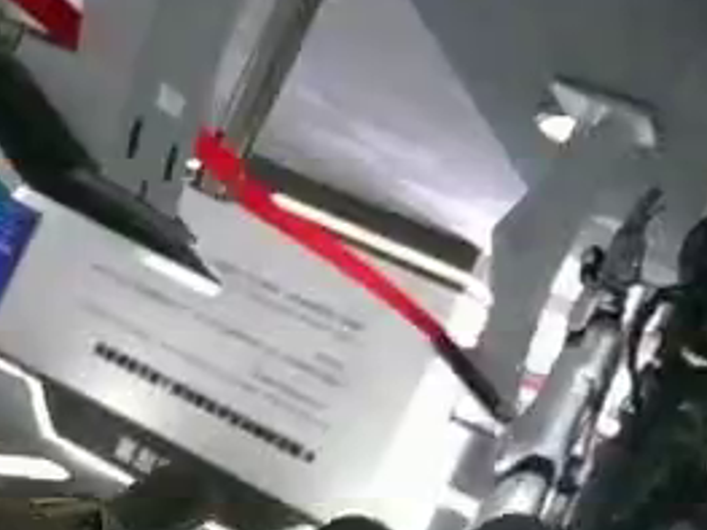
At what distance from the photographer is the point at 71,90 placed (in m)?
1.341

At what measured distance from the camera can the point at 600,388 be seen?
192.6cm

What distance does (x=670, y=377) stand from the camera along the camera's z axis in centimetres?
196.7

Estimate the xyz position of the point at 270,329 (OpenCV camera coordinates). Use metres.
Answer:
(-0.557, 0.428, 7.801)

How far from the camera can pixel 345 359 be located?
25.217 feet

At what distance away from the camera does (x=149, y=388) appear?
785.4 cm

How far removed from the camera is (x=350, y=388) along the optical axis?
7.647 m

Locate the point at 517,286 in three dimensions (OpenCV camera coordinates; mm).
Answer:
(499, 64, 3560)

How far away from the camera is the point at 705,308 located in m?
1.964

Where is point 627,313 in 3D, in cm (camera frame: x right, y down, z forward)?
(45.6, 8.0, 194.3)

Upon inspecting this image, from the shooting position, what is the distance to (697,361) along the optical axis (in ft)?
6.455

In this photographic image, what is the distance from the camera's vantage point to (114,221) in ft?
4.267
